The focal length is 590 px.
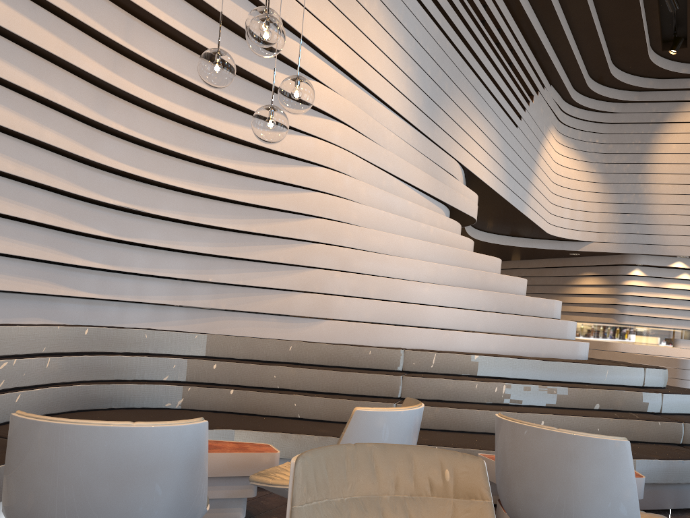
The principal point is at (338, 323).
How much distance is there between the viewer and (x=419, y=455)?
1654mm

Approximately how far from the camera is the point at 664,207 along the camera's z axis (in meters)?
10.5

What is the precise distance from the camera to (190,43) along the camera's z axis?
3272mm

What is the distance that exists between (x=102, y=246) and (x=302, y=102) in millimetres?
1622

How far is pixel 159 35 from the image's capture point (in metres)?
3.13

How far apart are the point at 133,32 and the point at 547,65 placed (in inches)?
310

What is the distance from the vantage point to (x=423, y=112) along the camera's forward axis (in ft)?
18.2

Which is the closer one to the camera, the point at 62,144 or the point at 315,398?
the point at 62,144

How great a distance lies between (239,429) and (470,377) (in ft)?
6.15

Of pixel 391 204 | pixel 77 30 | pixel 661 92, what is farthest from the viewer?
pixel 661 92

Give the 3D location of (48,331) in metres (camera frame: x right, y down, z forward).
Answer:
(-1.66, 0.05, 3.41)

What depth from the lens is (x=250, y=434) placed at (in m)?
3.63

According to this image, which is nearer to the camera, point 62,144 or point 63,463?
point 63,463

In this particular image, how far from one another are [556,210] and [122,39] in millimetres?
9108

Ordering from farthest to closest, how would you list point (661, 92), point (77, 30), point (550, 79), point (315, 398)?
point (661, 92), point (550, 79), point (315, 398), point (77, 30)

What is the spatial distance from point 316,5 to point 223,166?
1.25 meters

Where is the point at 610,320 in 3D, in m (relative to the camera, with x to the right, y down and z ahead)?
(5.28, -0.06, 11.49)

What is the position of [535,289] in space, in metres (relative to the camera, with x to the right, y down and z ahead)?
(4.28, -0.73, 12.90)

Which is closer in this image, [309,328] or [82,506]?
[82,506]

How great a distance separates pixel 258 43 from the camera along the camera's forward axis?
246cm

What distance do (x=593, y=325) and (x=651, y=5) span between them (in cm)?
597

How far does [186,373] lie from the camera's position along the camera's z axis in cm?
408

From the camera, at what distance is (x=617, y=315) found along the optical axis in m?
11.4
